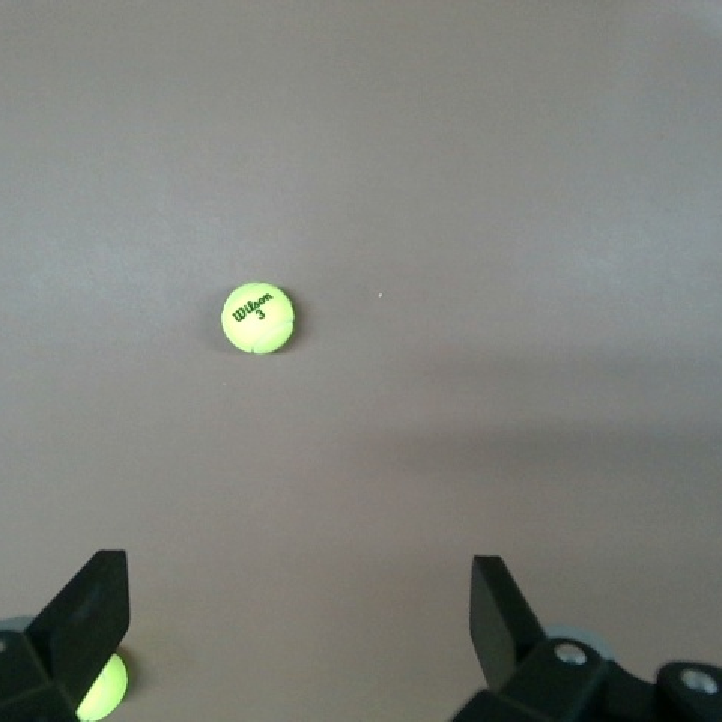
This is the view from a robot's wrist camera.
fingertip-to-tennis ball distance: 38.8 centimetres.
